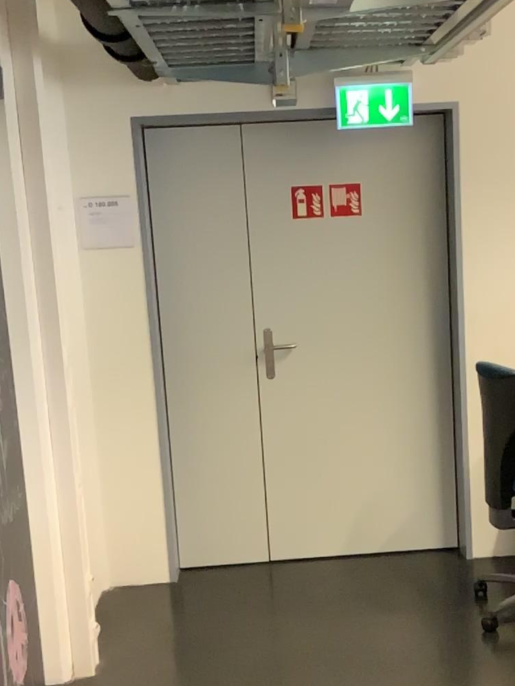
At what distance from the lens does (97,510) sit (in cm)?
459

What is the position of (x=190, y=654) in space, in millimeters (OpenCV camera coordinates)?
(-247, 1149, 4011)

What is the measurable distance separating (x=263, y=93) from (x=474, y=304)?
1272 mm

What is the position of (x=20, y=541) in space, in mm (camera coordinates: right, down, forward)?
(-744, 626, 3486)

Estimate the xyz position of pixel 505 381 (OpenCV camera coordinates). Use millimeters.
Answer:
(919, 144, 4019)

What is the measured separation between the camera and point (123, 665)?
3951mm

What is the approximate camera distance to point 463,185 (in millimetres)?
4707

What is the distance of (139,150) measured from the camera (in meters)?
4.79

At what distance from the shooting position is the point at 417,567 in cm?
486

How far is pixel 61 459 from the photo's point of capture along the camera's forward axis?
12.8 feet

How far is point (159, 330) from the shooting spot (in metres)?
4.90

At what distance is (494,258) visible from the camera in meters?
4.75

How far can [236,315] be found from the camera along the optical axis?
195 inches
